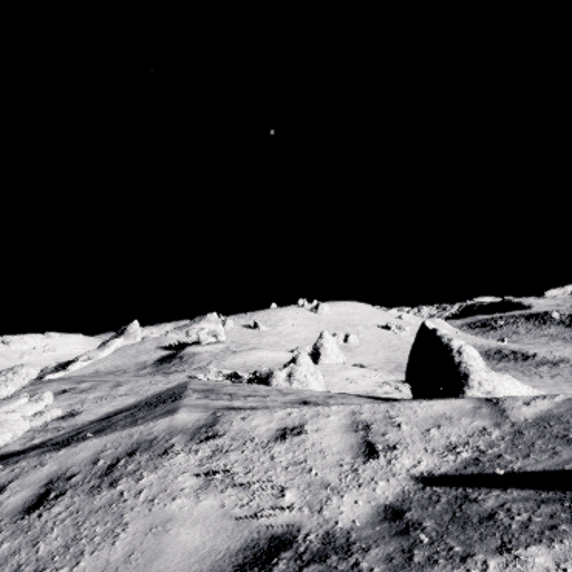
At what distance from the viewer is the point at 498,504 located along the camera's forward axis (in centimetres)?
472

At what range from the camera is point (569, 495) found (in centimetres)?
466

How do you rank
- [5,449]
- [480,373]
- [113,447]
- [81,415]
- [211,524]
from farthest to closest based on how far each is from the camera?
[480,373] → [81,415] → [5,449] → [113,447] → [211,524]

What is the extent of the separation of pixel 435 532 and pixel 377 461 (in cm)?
165

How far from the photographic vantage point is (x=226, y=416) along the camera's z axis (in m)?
7.19

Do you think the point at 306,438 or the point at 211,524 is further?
the point at 306,438

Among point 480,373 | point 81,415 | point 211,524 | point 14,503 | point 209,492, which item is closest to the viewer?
point 211,524

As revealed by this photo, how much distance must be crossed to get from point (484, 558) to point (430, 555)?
1.26 ft

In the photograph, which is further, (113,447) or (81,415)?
(81,415)

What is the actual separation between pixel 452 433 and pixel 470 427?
0.36 meters

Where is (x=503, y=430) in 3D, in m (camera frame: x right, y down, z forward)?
(2.74, 1.93, 6.93)

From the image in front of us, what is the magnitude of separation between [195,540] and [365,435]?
9.65 feet

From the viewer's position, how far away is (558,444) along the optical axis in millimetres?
6065

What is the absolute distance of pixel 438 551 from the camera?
4.05 m

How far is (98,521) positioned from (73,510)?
20.1 inches

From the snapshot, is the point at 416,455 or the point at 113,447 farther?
the point at 113,447

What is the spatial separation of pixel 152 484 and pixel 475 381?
837 centimetres

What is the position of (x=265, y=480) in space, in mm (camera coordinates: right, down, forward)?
(-272, 2212, 5512)

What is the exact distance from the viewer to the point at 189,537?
4472 millimetres

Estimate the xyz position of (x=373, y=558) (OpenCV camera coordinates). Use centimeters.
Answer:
(67, 223, 409)

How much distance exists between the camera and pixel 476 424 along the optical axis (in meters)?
7.10

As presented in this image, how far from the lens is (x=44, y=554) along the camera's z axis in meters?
4.55

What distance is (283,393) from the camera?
11.9 metres
